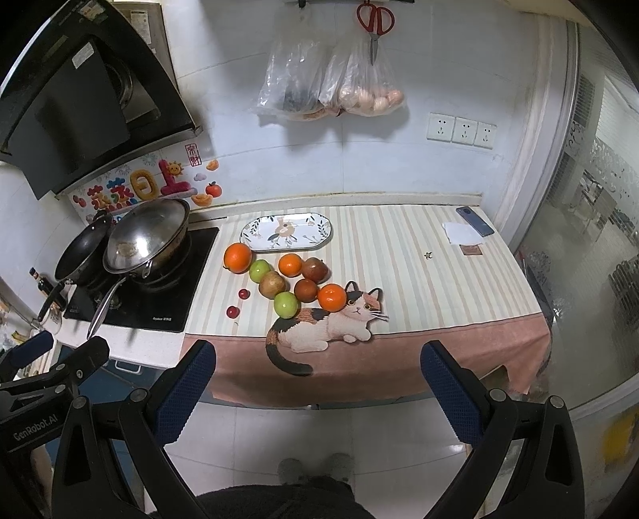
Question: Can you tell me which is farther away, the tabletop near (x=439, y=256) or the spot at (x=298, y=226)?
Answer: spot at (x=298, y=226)

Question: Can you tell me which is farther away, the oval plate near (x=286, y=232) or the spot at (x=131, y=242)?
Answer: oval plate near (x=286, y=232)

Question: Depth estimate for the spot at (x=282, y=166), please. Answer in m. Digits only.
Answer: 0.729

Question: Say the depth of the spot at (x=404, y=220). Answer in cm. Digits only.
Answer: 76.7

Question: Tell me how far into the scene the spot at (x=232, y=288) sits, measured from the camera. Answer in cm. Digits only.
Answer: 64.0

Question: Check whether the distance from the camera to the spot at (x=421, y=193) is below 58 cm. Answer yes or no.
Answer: no

